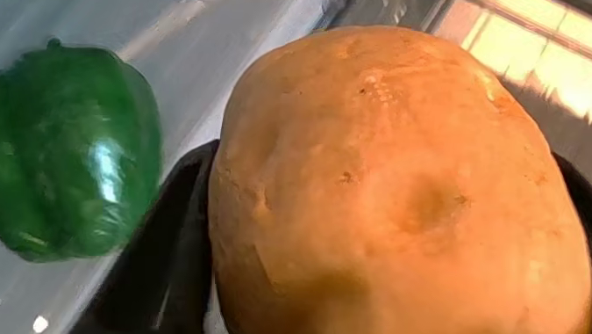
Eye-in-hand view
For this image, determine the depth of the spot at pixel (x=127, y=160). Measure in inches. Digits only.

9.2

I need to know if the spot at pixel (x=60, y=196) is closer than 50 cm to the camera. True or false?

true

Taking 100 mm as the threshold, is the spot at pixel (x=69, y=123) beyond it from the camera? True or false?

true

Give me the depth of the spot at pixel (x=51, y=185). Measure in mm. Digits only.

225

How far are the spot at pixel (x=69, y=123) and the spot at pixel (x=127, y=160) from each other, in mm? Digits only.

26

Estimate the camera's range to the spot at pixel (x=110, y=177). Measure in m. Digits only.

0.229

